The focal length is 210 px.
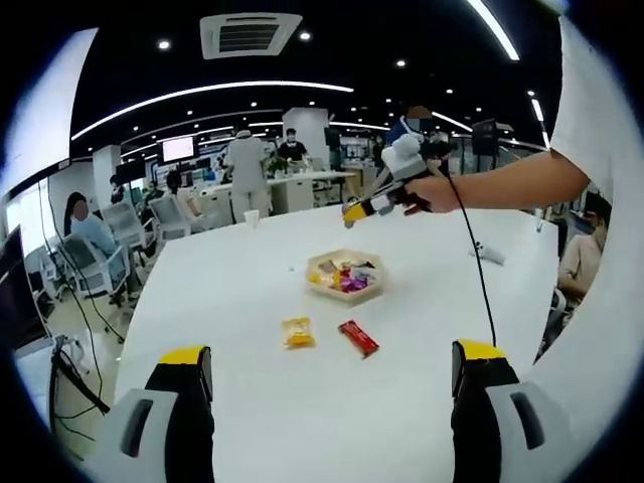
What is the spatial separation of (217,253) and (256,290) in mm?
320

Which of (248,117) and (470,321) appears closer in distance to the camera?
(470,321)

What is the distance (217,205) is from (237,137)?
0.898m

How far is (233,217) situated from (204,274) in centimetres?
218.9

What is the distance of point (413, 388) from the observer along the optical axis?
24.7 centimetres

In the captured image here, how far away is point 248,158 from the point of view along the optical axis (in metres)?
2.098

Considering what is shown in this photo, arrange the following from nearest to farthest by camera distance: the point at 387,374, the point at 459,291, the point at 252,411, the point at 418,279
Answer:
the point at 252,411 < the point at 387,374 < the point at 459,291 < the point at 418,279

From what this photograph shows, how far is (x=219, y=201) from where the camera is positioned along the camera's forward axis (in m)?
2.411

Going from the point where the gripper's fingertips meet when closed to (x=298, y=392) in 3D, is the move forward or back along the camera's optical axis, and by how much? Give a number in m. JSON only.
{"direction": "forward", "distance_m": 0.134}

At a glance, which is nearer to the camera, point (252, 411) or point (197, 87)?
point (252, 411)

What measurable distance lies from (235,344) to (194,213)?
7.047ft

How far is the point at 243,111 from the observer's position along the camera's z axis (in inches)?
183.21

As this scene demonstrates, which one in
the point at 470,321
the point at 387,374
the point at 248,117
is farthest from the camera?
the point at 248,117

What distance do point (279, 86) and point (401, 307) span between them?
5.193 m

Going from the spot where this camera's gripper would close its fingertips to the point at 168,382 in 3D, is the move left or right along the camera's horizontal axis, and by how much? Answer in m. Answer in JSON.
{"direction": "left", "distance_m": 0.065}

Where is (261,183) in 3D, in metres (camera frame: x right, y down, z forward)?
(-0.769, -0.732, 2.307)

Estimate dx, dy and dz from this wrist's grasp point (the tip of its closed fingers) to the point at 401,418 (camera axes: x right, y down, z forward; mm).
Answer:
(103, 180, 82)

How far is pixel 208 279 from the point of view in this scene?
54.9cm

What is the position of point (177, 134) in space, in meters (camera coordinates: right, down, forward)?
(-4.420, -3.319, 4.464)

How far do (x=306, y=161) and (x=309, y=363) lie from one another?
412.7cm

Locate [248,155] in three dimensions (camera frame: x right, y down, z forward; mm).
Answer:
(-879, -1010, 2085)

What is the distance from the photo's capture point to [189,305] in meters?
0.437

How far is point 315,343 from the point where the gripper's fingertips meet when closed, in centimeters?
25.7

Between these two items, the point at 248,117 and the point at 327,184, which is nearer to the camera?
the point at 327,184

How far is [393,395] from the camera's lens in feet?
0.797

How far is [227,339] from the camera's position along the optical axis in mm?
351

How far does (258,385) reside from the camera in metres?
0.266
